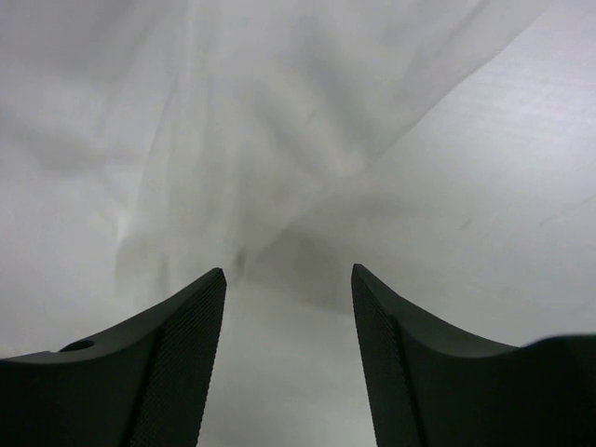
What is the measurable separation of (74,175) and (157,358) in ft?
0.580

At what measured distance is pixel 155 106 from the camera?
0.191m

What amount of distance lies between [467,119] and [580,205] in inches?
2.22

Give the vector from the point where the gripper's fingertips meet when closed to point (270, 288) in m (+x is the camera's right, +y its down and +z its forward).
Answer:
(-0.010, 0.012, 0.040)

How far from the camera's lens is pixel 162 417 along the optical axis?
8.2cm

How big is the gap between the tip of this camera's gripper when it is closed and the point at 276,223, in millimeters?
40

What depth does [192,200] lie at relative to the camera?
19.4 cm

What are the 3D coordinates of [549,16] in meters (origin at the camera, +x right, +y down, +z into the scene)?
(0.096, -0.081, 0.139)

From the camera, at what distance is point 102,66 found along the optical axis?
196 millimetres

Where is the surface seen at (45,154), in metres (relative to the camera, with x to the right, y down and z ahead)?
(-0.152, -0.043, 0.216)

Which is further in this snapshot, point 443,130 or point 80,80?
point 80,80

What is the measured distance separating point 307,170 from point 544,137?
99 millimetres

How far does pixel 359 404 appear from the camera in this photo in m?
0.185

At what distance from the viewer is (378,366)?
3.91 inches

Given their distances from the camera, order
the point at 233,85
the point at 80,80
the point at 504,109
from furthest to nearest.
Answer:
the point at 80,80, the point at 233,85, the point at 504,109

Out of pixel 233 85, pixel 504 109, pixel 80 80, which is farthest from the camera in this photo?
pixel 80 80

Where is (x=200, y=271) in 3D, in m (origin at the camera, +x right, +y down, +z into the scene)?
(-0.054, 0.024, 0.199)

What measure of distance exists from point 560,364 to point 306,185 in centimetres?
14.6

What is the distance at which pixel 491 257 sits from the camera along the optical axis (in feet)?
0.518

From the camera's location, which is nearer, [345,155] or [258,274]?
[345,155]

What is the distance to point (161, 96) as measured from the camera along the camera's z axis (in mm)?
189

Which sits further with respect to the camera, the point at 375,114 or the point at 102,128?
the point at 102,128

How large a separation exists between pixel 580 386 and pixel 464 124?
5.54 inches

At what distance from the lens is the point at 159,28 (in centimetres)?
18.4

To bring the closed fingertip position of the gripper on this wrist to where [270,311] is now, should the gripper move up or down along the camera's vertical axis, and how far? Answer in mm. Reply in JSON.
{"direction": "down", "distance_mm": 25}

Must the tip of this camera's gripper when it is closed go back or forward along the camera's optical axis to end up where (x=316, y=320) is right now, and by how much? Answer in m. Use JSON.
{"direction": "forward", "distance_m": 0.035}

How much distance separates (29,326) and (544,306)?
300 mm
